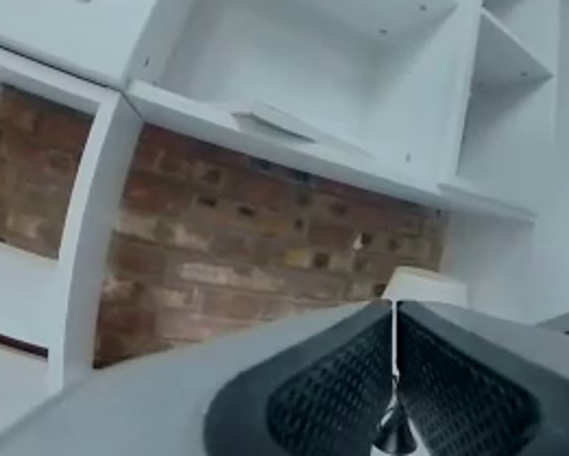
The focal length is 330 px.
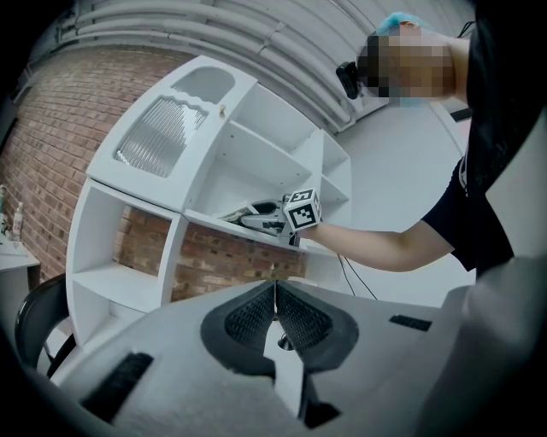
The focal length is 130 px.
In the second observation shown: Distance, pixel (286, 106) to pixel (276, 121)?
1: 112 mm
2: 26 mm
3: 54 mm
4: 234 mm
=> 1
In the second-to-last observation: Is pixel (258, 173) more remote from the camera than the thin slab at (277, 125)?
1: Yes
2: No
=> 1
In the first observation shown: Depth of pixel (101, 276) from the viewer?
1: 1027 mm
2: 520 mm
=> 2
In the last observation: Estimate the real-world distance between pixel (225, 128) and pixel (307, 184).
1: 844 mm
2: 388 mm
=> 2
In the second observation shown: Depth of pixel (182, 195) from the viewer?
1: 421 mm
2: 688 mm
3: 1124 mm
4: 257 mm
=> 4
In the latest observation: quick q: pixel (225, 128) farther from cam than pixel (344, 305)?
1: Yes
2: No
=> 1
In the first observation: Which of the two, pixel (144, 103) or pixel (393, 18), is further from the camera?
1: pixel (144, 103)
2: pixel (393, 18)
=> 2
